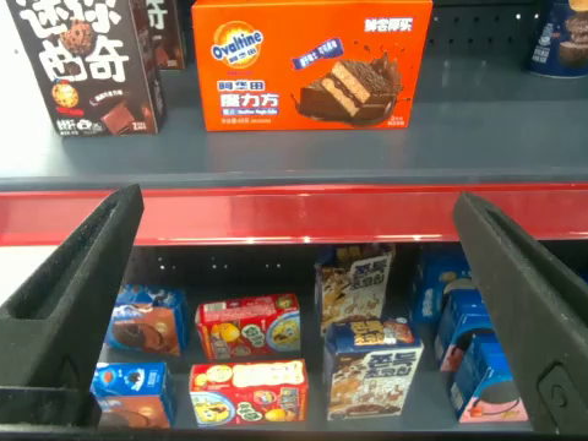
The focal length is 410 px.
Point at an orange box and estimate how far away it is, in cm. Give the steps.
Location: (310, 61)
Edge pixels: (199, 65), (419, 65)
Size in pixels = 419 − 199 = 220 px
True size ≈ 16.7 cm
Distance from the camera = focal length × true size / size in pixels = 410 × 16.7 / 220 = 31.1 cm
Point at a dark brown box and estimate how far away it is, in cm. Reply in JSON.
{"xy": [85, 36], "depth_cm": 29.1}
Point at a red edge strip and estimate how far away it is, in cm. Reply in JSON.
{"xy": [294, 213], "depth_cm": 28.1}
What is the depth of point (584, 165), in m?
0.288
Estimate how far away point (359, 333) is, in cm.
46.7
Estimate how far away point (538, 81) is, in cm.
43.0
